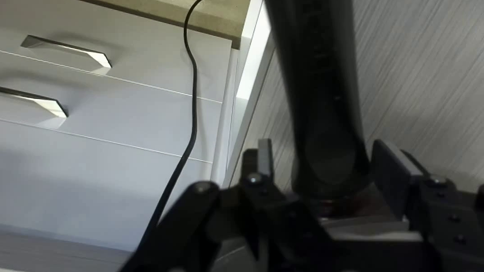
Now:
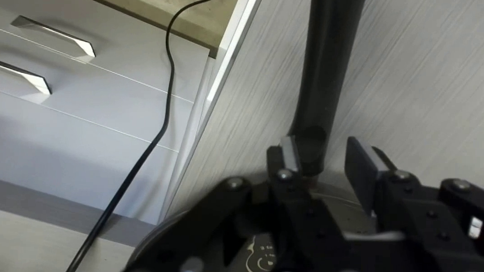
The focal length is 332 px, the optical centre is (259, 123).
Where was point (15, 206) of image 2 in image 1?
[31, 263]
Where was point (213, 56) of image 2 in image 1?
[237, 47]
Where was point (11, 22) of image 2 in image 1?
[21, 43]
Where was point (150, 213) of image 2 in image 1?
hidden
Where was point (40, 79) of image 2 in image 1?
[54, 102]
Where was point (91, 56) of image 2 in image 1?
[107, 68]
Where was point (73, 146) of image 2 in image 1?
[96, 173]
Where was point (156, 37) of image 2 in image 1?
[173, 35]
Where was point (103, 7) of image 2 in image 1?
[115, 12]
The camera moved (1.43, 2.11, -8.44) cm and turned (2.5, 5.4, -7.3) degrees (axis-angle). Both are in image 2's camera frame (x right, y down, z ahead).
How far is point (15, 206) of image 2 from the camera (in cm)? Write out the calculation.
Match in image 1: (31, 263)
Lens distortion: small
With the camera's turn undone = (31, 263) rotated by (-2.5, -5.4, 7.3) degrees = (-42, 257)
Shift in x = -42 - 15 = -57 px
Pixels from centre = -42 - 259 = -301 px
Depth = (focal length * move right - pixels from centre * move ahead) / shift = (332 * 1.43 - (-301) * (-8.44)) / (-57) = (474.76 - 2540.44) / (-57) = -2065.68 / (-57) = 36.2 cm
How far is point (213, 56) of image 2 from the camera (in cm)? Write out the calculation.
Match in image 1: (237, 47)
Lens distortion: small
With the camera's turn undone = (237, 47) rotated by (-2.5, -5.4, 7.3) degrees = (215, 57)
Shift in x = 215 - 213 = 2 px, too small to triangulate
Depth: about 108.8 cm
